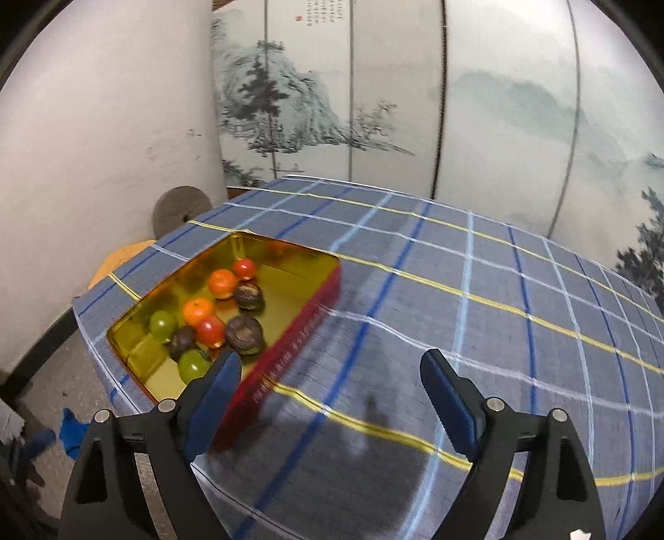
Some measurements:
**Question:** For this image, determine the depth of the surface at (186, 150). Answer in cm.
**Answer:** approximately 139.2 centimetres

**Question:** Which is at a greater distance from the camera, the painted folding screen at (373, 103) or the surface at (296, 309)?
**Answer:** the painted folding screen at (373, 103)

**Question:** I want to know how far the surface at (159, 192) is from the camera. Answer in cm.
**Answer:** approximately 134.3 centimetres

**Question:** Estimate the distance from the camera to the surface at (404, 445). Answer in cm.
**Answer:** approximately 17.2 centimetres

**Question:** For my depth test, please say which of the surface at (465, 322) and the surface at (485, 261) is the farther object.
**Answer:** the surface at (485, 261)

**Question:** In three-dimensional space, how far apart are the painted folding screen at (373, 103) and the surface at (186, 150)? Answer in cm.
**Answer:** approximately 128.6 centimetres

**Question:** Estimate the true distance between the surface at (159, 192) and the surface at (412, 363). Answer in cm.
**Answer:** approximately 176.9 centimetres

